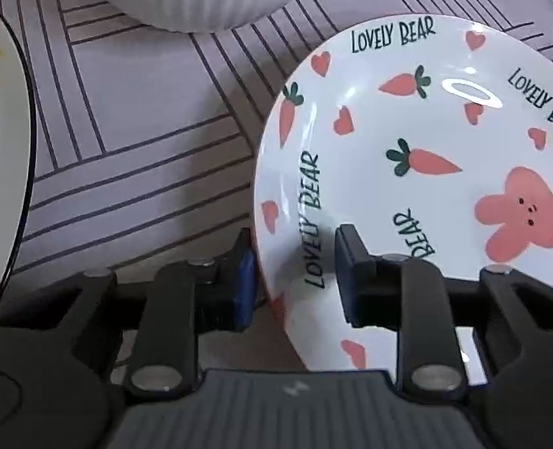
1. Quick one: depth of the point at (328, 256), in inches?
6.5 inches
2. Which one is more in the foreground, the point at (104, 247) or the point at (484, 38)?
the point at (104, 247)
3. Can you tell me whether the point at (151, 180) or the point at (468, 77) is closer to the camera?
the point at (151, 180)
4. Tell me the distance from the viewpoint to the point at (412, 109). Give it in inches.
7.8 inches
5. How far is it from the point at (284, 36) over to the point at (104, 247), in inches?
5.2 inches
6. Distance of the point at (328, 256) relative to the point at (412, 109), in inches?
3.2 inches
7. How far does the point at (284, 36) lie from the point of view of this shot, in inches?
8.8 inches
